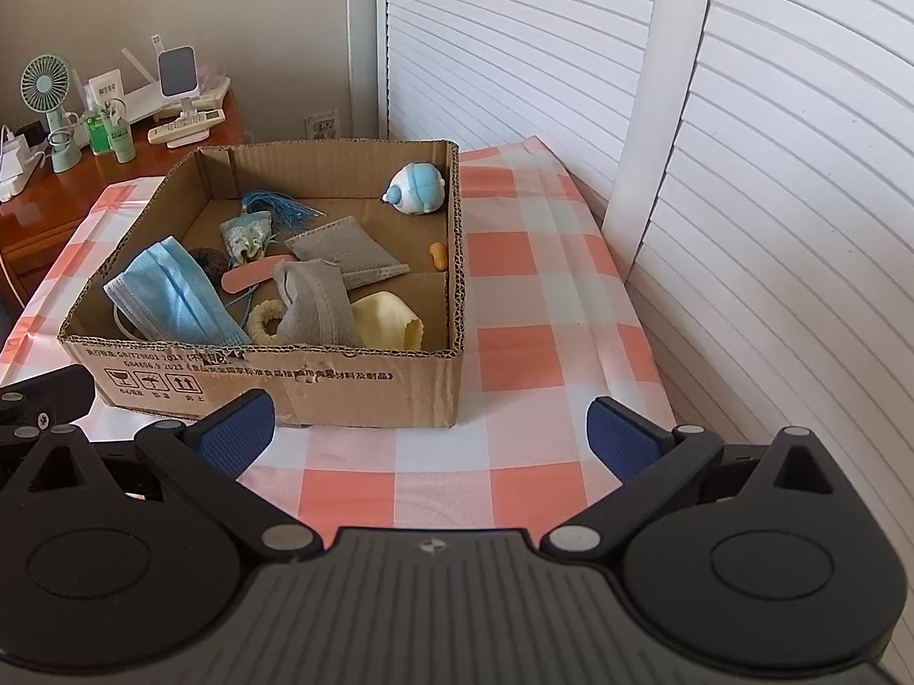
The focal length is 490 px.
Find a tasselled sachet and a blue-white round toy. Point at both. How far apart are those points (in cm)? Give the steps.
Tasselled sachet: pixel (247, 234), depth ≈ 37.5 cm
Blue-white round toy: pixel (420, 189), depth ≈ 40.8 cm
Offset across the image ≈ 14.6 cm
Depth offset = 40.8 - 37.5 = 3.3 cm
Distance = √(offset across the image² + depth offset²) = √(14.6² + 3.3²) = 15.0 cm
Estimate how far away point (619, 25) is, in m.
0.395
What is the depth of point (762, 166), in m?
0.276
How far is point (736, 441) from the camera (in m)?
0.355
